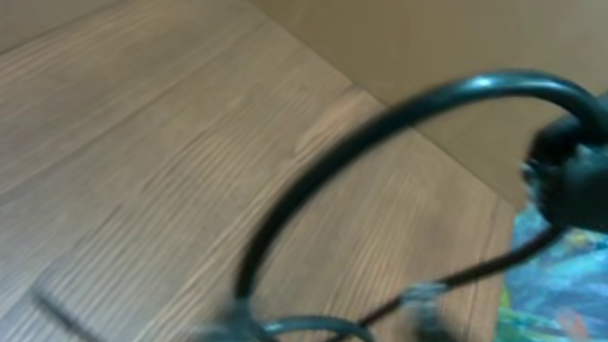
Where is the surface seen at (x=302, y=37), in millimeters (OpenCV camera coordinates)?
(-1, -268, 906)

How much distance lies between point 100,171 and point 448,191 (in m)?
0.591

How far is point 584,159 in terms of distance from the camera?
8.8cm

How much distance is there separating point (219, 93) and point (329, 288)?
0.352 metres

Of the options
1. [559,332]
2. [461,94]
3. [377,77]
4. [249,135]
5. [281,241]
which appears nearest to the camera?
[461,94]

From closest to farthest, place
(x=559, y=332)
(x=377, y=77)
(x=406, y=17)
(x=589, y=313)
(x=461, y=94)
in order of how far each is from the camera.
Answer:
(x=461, y=94) < (x=406, y=17) < (x=377, y=77) < (x=589, y=313) < (x=559, y=332)

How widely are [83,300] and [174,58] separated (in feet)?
1.320

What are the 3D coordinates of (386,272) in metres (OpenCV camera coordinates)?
(0.126, 0.153, 0.686)

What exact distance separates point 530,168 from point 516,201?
35.11 inches

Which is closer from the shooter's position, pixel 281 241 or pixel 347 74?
pixel 281 241

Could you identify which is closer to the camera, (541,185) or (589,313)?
(541,185)

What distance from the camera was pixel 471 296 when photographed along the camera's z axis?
2.394 feet

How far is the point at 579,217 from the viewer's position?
0.310ft

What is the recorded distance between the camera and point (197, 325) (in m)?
0.535

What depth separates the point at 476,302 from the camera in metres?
0.730

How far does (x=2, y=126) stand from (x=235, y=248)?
0.315 metres

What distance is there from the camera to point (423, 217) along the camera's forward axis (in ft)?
2.568

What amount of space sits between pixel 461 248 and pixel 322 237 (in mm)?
272

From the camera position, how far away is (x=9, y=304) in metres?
0.474

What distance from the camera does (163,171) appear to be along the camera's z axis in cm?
62.5

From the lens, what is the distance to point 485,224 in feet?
2.762

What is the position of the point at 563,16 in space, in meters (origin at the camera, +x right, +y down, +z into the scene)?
(0.404, -0.241, 0.670)

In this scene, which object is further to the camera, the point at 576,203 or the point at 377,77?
the point at 377,77
